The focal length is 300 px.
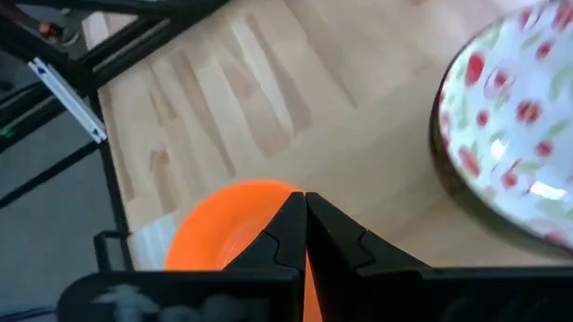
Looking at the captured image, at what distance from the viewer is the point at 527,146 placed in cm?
17.4

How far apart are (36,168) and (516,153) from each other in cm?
232.1

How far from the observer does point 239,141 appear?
43.7 cm

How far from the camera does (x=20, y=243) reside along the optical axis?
5.415 ft

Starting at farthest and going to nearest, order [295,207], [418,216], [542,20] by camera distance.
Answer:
[418,216] → [542,20] → [295,207]

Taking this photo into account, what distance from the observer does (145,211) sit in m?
0.450

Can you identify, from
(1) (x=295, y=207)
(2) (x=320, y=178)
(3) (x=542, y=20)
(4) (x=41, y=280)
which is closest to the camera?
(1) (x=295, y=207)

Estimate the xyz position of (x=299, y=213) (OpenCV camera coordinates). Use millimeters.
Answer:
(4, 15, 86)

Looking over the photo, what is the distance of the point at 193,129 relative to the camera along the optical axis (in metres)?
0.465

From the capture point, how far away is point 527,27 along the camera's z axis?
15.6 centimetres

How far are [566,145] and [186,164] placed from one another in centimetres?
41.7

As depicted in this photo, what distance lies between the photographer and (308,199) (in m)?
0.098

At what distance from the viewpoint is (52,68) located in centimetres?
47.2

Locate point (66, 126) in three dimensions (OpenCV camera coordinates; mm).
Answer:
(-1360, -212, 1822)

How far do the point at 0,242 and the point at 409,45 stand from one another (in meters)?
2.311

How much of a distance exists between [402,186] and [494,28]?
11.1 centimetres

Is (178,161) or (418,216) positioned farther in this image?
(178,161)

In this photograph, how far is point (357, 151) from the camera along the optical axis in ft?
0.777

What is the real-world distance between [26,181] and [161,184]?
6.332 ft

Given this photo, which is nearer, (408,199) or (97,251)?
(408,199)

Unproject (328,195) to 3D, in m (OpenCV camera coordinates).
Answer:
(0.032, 0.026, 0.234)

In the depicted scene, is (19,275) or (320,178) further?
(19,275)
